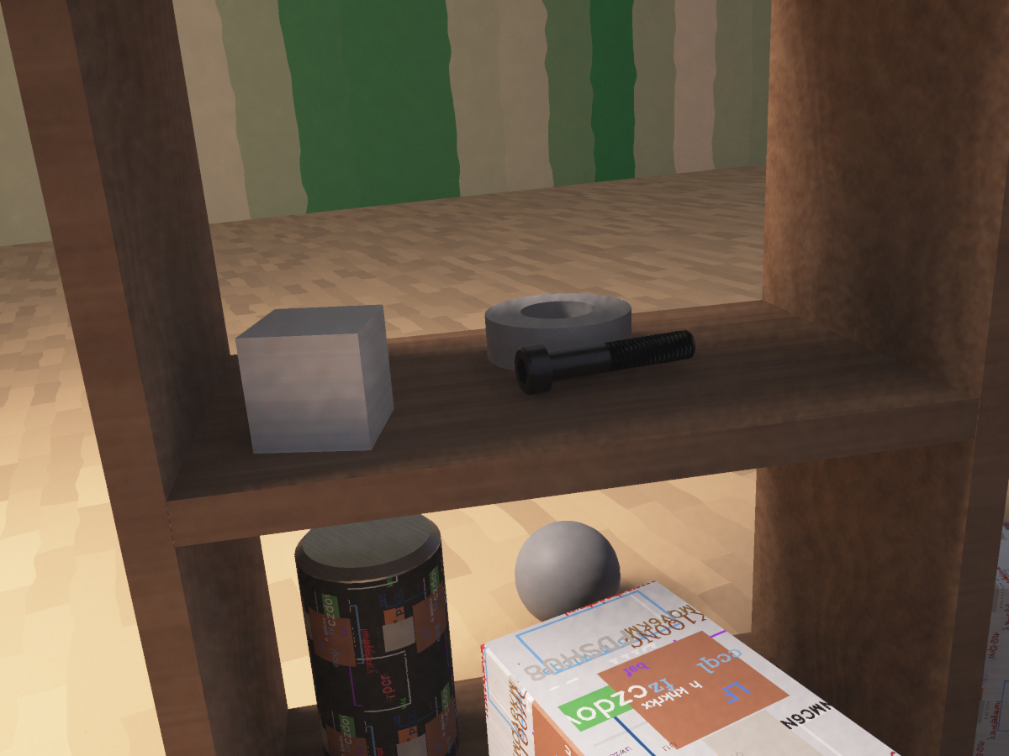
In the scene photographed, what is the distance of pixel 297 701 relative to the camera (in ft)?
1.63

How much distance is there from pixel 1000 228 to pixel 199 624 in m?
0.29

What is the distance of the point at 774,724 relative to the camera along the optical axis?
0.674ft

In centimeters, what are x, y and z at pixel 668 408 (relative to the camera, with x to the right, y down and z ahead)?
(5.8, 1.1, 30.5)

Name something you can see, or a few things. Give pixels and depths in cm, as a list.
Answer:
- ball [565,569]: 51.6 cm
- bolt [597,359]: 32.8 cm

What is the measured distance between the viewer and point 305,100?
2750mm

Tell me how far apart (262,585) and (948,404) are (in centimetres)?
31.5

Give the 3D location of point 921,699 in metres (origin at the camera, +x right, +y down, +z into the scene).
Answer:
(0.168, 0.130, 0.350)

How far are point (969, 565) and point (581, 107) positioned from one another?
9.919 feet

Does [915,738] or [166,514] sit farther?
[915,738]

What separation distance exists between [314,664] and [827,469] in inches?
9.91

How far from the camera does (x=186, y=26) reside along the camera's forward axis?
2.56m

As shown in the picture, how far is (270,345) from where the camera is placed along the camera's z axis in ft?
0.90

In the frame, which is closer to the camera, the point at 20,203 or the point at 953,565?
the point at 953,565

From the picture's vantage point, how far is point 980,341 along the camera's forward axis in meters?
0.29

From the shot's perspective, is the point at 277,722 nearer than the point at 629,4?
Yes

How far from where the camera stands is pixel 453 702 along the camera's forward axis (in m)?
0.41

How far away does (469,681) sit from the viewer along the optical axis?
48.2 cm
